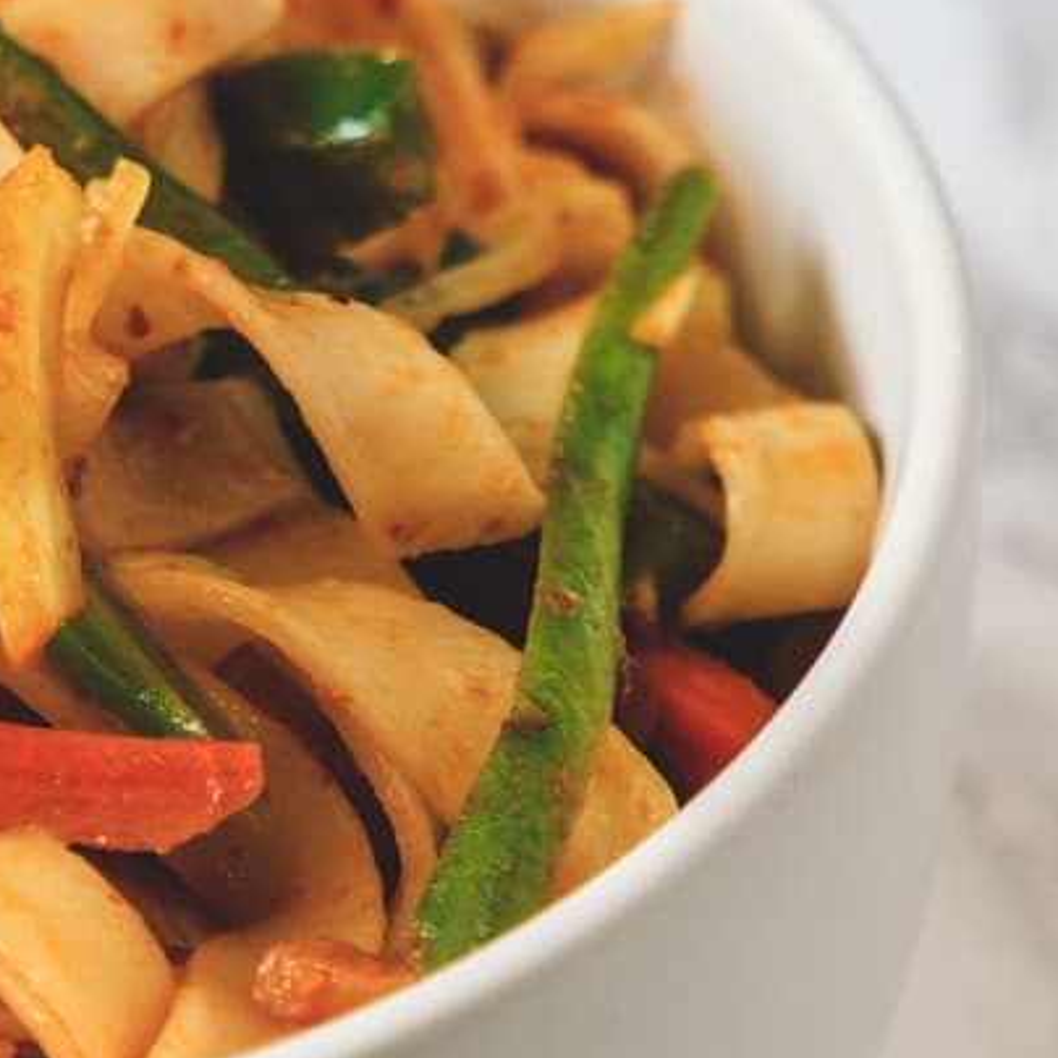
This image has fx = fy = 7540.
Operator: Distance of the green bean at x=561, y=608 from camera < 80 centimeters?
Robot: yes
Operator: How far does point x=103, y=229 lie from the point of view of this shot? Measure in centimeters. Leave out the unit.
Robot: 37.3
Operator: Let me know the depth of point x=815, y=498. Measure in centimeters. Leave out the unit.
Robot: 37.6
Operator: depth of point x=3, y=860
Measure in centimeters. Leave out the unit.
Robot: 35.6
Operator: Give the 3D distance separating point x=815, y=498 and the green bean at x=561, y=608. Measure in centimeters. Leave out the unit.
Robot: 1.5
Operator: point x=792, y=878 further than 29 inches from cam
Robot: no
